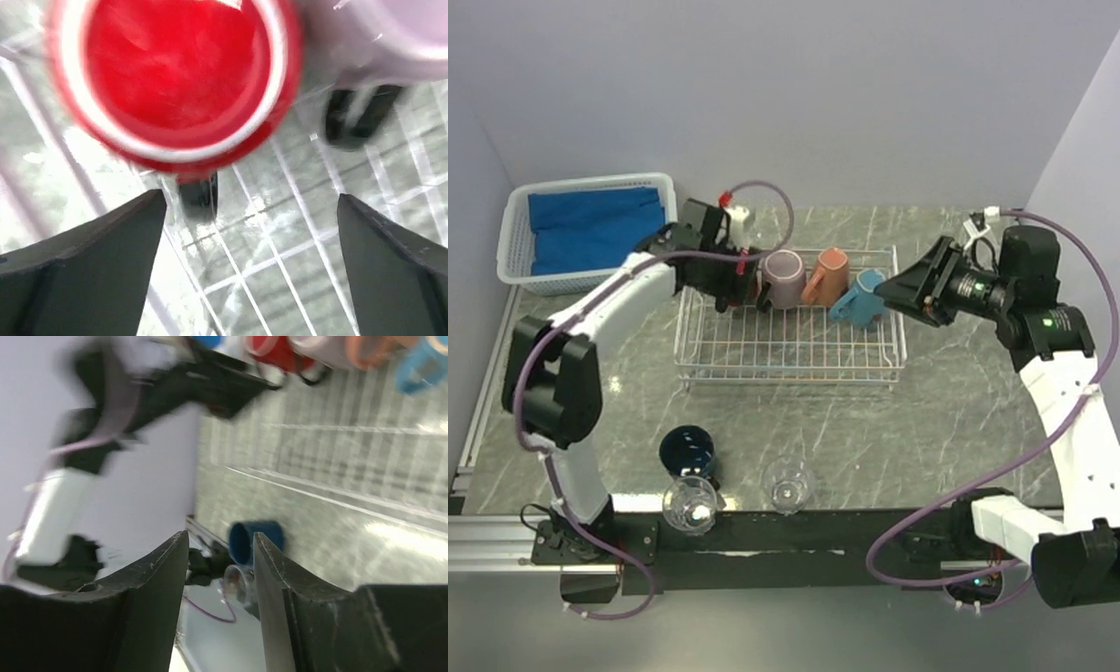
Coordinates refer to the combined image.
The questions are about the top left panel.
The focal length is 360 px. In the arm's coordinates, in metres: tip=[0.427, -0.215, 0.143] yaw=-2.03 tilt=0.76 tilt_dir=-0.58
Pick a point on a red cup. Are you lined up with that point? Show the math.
Red cup: pixel (179, 51)
Spot straight below the gripper: (240, 161)
Gap right in the image: about -0.027 m
Gap up in the image: about 0.058 m
Image right, in the arm's axes = (cos(yaw), sin(yaw)) = (cos(-2.03), sin(-2.03)) = (-0.443, -0.896)
Image up, in the arm's axes = (-sin(yaw), cos(yaw)) = (0.896, -0.443)
Move = gap right * image right + gap up * image up = -0.027 * (-0.443, -0.896) + 0.058 * (0.896, -0.443) = (0.064, -0.002) m
Goal = tip + move = (0.427, -0.215) + (0.064, -0.002) = (0.491, -0.217) m
Distance to move = sqrt(0.064^2 + (-0.002)^2) = 0.064 m
Lined up (within 0.02 m)? 0.064 >= 0.02, so no
